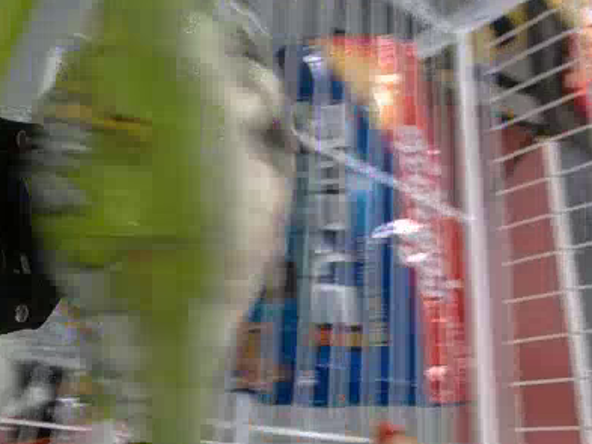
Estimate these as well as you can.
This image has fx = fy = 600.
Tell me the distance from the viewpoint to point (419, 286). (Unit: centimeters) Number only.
41
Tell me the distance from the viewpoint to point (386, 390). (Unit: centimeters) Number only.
38
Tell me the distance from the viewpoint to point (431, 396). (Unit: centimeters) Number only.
39
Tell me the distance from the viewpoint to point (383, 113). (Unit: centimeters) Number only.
43
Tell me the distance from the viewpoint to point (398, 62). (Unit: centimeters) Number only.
46
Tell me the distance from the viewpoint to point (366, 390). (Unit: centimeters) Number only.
38
